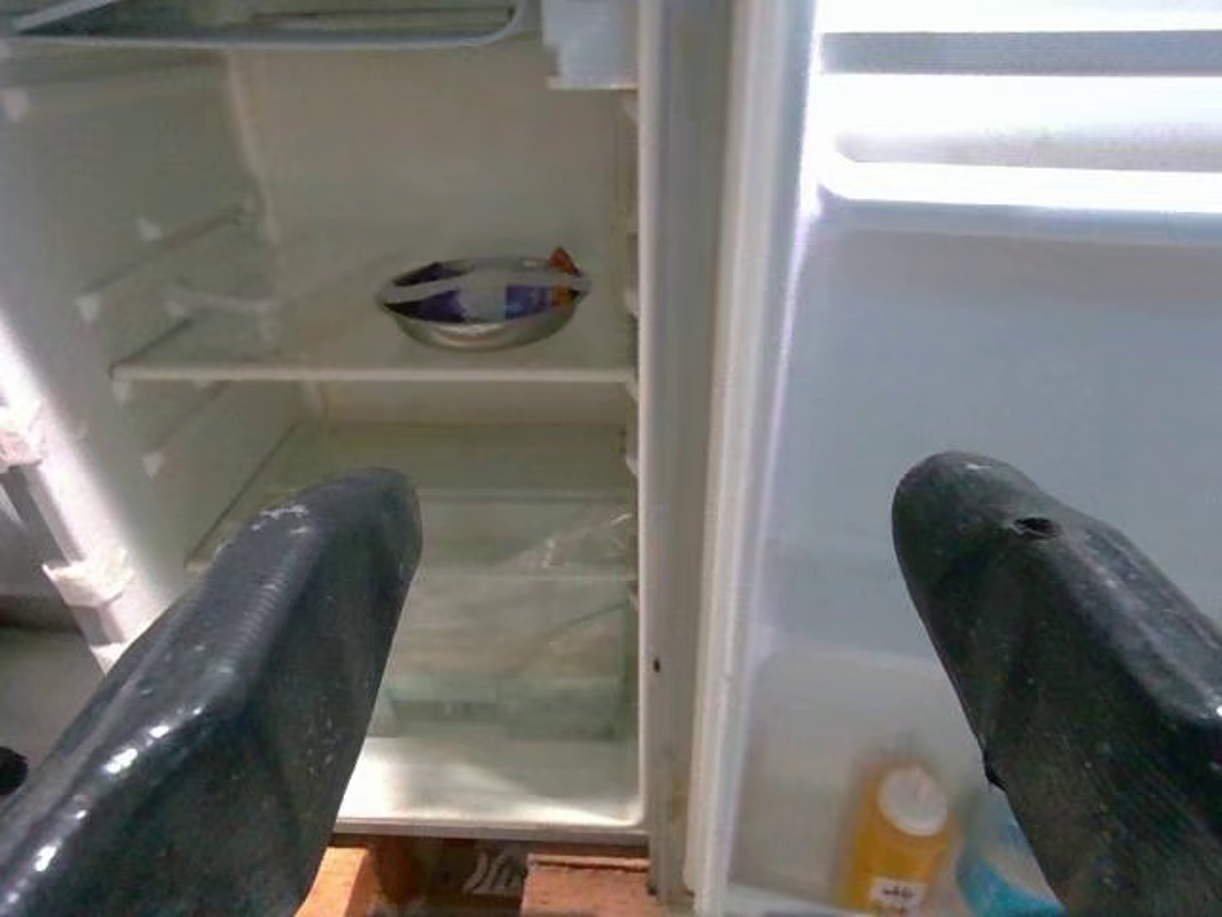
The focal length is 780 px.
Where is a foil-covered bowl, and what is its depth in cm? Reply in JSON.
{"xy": [482, 298], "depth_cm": 56.1}
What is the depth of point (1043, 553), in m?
0.072
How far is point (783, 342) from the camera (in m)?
0.262
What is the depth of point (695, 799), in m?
0.444
